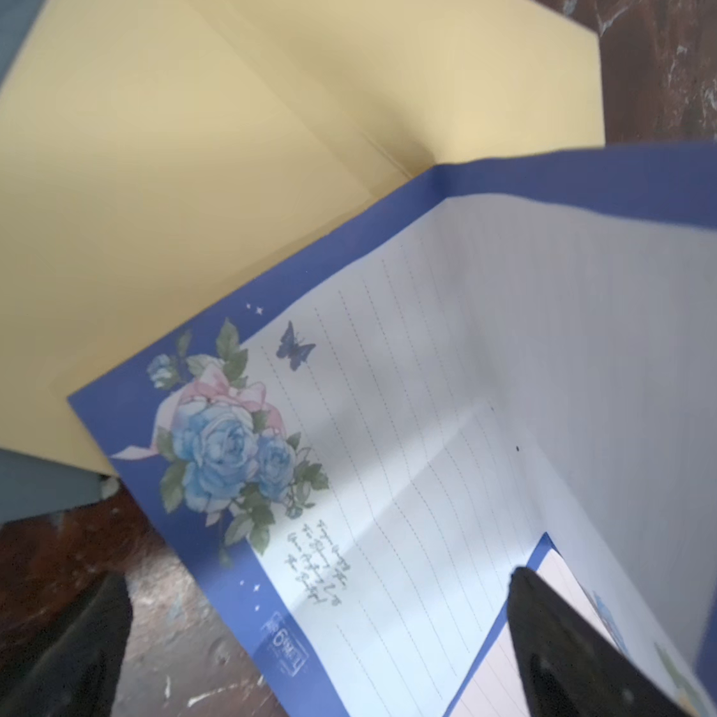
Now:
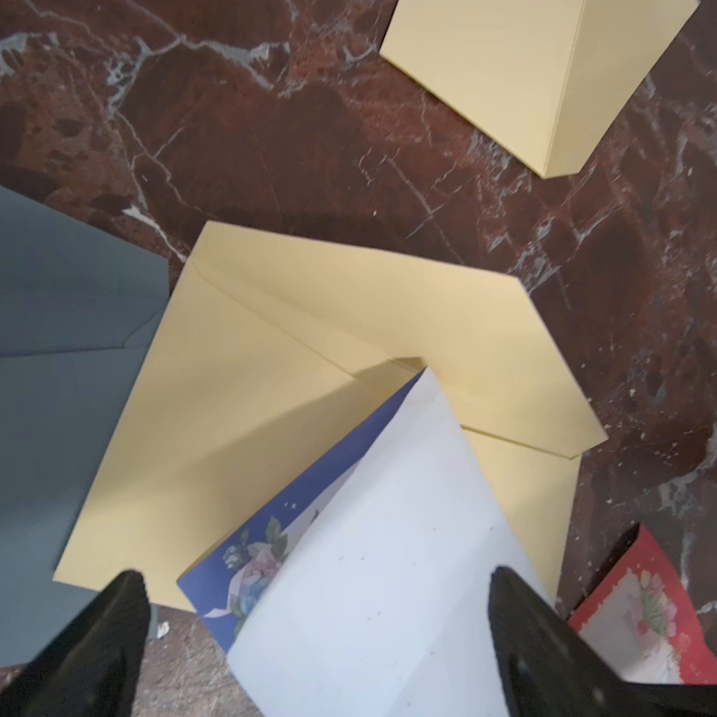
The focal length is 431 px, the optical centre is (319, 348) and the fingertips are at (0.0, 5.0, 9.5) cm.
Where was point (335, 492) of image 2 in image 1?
[322, 305]
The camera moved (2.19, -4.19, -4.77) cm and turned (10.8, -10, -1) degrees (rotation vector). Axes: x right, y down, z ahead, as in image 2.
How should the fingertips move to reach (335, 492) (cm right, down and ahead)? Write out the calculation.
In image 1: (322, 305)
Lens distortion: small, but non-square pixels can throw off triangulation
Depth ≈ 15.8 cm
Right of the camera ≈ 0.6 cm
Down from the camera ≈ 4.9 cm
Offset = (right, down, depth) − fingertips = (0.6, 4.9, 15.8) − (0.0, 5.0, 9.5) = (0.6, -0.1, 6.3) cm
Would the fingertips close on that exact spot? no
